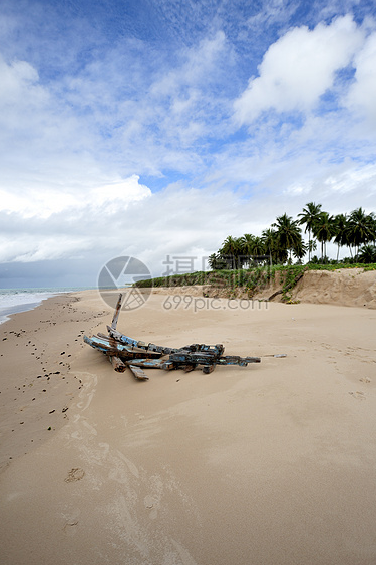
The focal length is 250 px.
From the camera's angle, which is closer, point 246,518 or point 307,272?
point 246,518

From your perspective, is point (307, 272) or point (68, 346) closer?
point (68, 346)

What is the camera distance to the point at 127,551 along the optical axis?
7.21ft

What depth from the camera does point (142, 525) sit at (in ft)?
7.95

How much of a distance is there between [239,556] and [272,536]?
336 mm

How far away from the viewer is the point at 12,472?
3.31m

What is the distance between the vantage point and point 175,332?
10977mm

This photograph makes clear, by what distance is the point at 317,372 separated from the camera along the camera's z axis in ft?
17.0

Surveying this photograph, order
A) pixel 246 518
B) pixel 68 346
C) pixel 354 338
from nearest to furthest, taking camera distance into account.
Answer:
pixel 246 518 → pixel 354 338 → pixel 68 346

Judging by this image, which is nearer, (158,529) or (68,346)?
(158,529)

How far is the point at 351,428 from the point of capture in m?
3.37

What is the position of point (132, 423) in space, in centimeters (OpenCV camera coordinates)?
(-95, 242, 423)

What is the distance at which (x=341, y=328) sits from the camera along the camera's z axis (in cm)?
946

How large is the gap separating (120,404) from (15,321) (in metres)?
15.1

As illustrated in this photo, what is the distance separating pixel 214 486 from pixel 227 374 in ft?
9.39

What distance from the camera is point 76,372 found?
7.01 m

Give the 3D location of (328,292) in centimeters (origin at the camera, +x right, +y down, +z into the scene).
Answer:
(1012, 75, 1822)

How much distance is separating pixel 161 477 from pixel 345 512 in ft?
6.20

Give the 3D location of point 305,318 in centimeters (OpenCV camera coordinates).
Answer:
(592, 184, 1273)

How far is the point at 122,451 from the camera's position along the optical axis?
351cm

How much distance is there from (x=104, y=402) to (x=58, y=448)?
1.42m

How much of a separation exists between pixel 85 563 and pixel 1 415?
3.96m

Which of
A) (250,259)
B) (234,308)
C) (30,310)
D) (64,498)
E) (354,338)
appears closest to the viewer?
(64,498)
